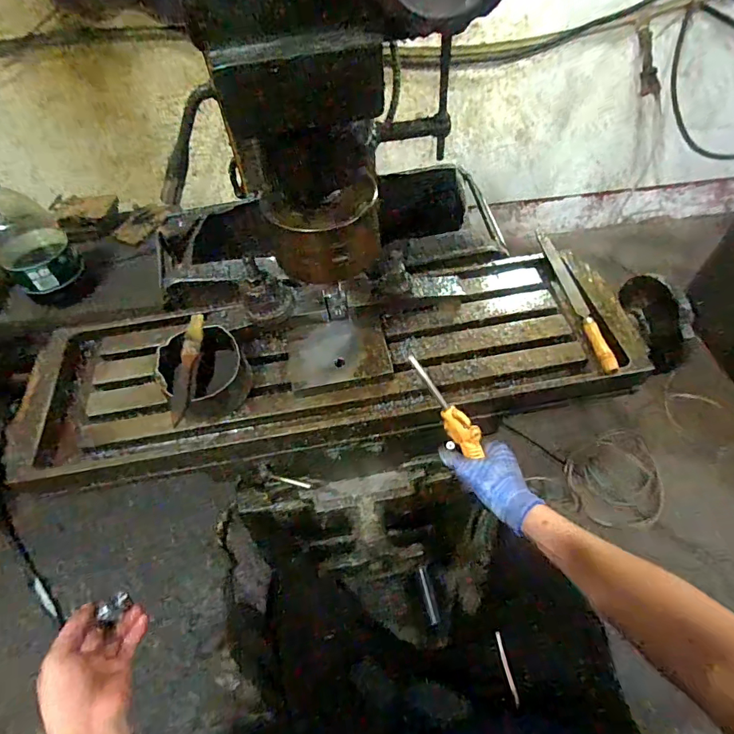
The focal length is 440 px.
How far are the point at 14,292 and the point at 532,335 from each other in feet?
4.92

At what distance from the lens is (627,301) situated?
705 millimetres

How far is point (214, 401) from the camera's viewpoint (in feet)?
1.84

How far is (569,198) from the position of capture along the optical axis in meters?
1.98

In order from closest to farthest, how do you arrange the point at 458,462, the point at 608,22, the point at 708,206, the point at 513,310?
the point at 458,462, the point at 513,310, the point at 608,22, the point at 708,206

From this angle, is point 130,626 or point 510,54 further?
point 510,54

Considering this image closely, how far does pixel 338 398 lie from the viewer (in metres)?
0.56

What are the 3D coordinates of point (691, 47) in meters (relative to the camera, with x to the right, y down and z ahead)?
(1.151, -1.132, 1.577)

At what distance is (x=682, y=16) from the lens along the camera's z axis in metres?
1.41

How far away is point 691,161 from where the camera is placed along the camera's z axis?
178.5cm

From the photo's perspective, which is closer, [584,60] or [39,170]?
[584,60]

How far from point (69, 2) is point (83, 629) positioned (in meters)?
1.53

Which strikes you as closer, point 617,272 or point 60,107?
point 60,107

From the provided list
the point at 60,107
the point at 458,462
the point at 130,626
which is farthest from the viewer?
the point at 60,107

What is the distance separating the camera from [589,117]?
166.9 centimetres

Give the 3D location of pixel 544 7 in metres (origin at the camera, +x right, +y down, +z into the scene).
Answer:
(0.534, -1.081, 1.335)

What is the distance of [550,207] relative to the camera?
6.550 feet

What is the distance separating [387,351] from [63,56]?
1660 mm

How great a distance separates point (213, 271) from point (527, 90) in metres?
1.43

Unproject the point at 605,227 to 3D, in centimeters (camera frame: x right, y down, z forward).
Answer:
(111.0, -65.2, 206.9)

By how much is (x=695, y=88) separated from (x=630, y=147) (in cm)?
27.0

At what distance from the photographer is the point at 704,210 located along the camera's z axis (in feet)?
6.89

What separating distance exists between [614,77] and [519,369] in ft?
5.15
